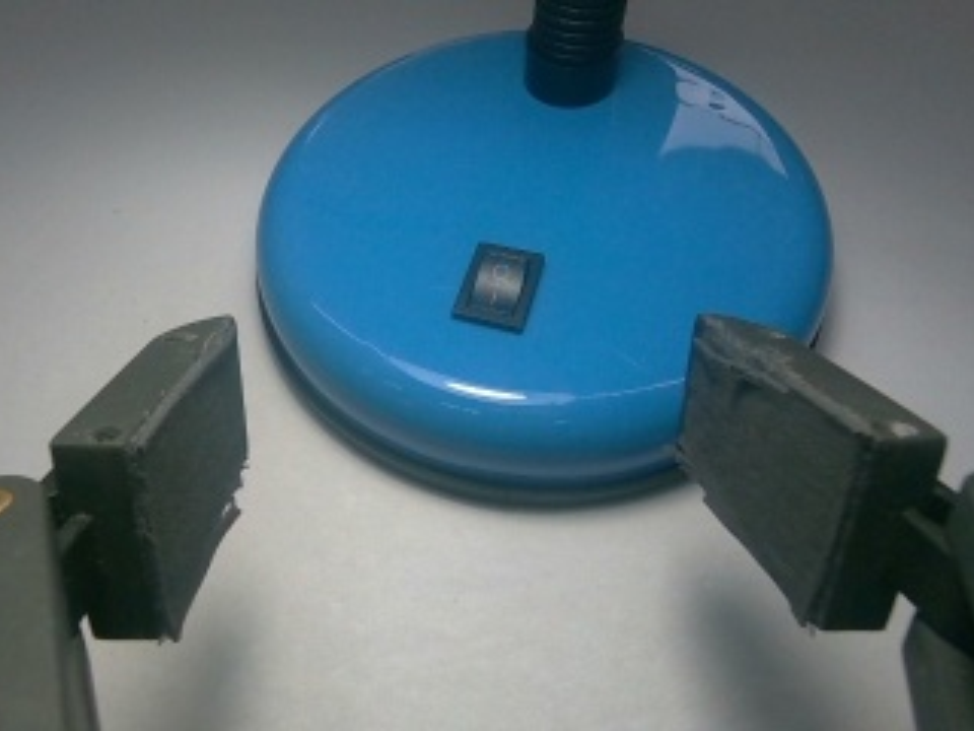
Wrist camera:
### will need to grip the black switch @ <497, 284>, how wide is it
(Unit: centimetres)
1.4 cm.

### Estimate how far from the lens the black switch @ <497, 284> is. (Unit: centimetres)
14.0 cm.

